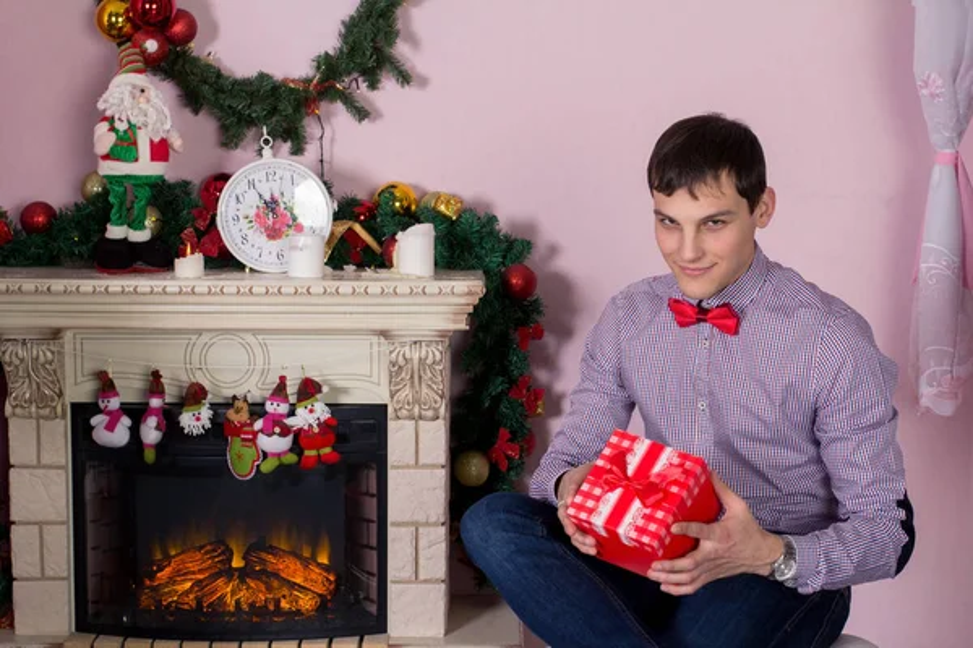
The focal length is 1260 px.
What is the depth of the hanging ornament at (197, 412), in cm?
260.2
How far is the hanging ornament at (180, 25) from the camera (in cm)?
264.6
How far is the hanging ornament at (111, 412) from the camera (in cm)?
260.9
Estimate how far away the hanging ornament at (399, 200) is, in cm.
275.2
